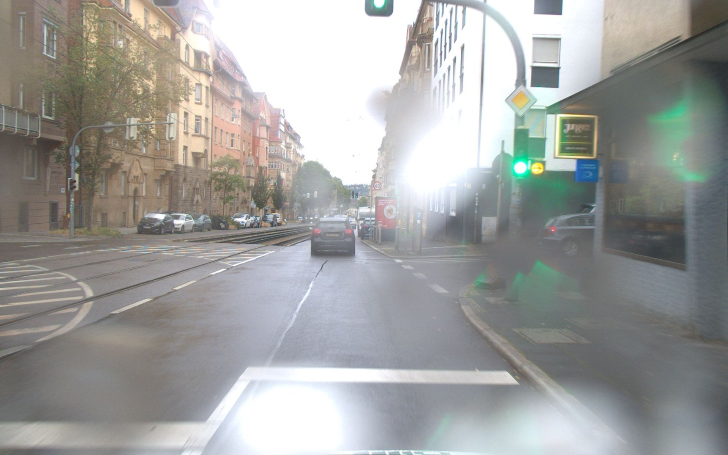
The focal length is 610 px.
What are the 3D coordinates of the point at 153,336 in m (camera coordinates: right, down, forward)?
(-2.77, 1.38, 7.84)

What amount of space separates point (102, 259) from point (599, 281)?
14501mm

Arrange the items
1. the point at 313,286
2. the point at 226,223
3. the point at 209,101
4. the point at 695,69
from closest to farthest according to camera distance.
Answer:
the point at 695,69
the point at 313,286
the point at 226,223
the point at 209,101

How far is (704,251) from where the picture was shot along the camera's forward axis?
7.61 m

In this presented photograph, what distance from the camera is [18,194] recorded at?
32658 millimetres

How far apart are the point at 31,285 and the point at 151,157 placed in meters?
42.8

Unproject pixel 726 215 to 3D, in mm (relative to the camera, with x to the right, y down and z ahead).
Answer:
(4391, -91, 7542)

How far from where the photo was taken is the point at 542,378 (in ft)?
19.3

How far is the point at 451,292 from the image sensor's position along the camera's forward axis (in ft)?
41.9

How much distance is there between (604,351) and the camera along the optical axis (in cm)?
692

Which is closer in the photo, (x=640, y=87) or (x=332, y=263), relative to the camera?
(x=640, y=87)

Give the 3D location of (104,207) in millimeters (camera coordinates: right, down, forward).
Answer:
(-18910, -1123, 43586)

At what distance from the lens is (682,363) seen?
6336mm

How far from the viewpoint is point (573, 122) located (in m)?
11.4

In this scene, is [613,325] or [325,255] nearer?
[613,325]

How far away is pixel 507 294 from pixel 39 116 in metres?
29.4

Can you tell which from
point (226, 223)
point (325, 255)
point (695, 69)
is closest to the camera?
point (695, 69)

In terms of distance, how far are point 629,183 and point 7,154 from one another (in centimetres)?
3126

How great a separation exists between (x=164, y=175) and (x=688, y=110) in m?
53.8

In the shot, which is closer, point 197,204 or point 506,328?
point 506,328

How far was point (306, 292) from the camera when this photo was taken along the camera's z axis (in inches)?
491

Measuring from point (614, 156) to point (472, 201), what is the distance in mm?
15388

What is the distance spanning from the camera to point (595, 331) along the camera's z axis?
817 cm
